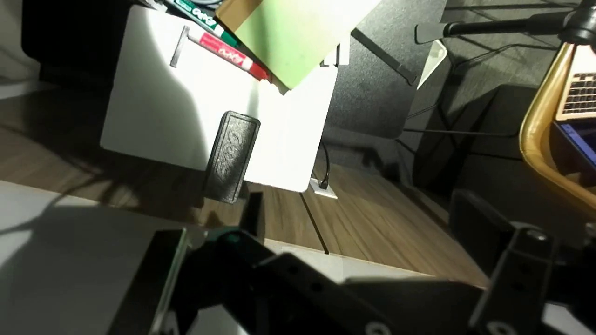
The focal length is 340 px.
<question>If y increases upward from the bottom of the image, is the y of the red marker @ (226,50) minus the y of the black eraser positive or negative?</question>
<answer>Positive</answer>
<question>If the green book were stacked directly on top of the green marker @ (200,19), which way would the green book have to shift sideways in the image: left or right?</question>
<answer>Left</answer>
<question>For a person standing opposite the camera and facing it, which side of the green book is the green marker @ (200,19) on from their point of view, left or right?</question>
<answer>Right</answer>
